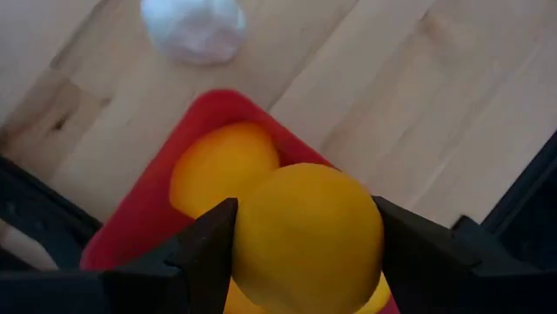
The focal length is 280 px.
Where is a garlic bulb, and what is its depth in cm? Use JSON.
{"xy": [196, 27], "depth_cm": 15.9}
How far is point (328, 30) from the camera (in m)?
0.208
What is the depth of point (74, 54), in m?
0.191
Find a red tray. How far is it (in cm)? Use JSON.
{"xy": [145, 221], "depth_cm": 17.3}
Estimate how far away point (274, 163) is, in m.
0.167
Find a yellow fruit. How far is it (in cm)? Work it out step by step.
Pixel: (308, 231)
Endpoints: (234, 238), (382, 238)
Apparent span = 382 - 234 = 148 px
Physical span ~ 4.5 cm
Distance from the camera = focal length * physical span / apparent span = 280 * 4.5 / 148 = 8.5 cm
